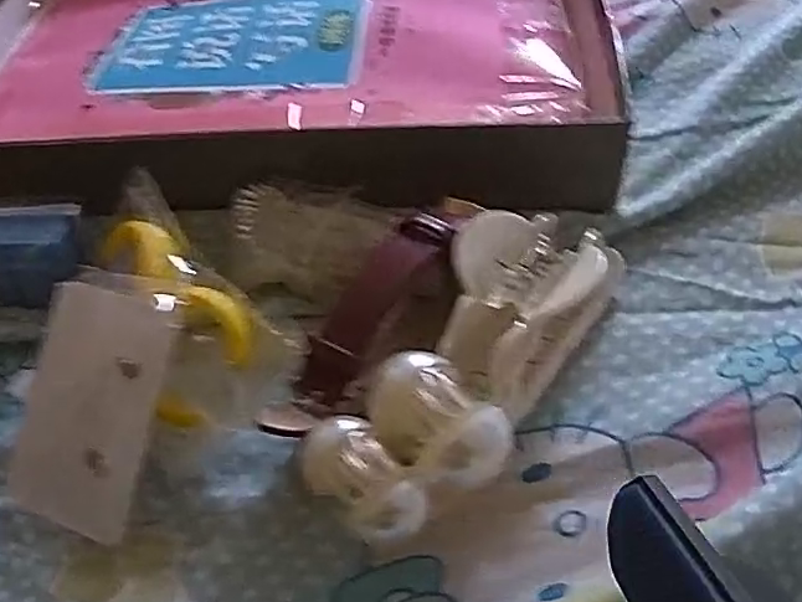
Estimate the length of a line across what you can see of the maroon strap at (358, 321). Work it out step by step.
Physical size ≈ 6.2 cm
Opposite edges: (301, 396), (441, 217)
Size in the image = √((441 - 301)² + (396 - 217)²) = 227 px
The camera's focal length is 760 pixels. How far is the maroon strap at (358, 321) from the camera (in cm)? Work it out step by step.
Depth = focal length · physical size / size in the image = 760 · 6.2 / 227 = 20.8 cm
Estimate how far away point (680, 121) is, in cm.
26.3
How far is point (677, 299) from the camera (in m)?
0.21
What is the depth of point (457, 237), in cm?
19.9
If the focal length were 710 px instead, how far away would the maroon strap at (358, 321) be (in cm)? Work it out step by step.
Depth = focal length · physical size / size in the image = 710 · 6.2 / 227 = 19.4 cm
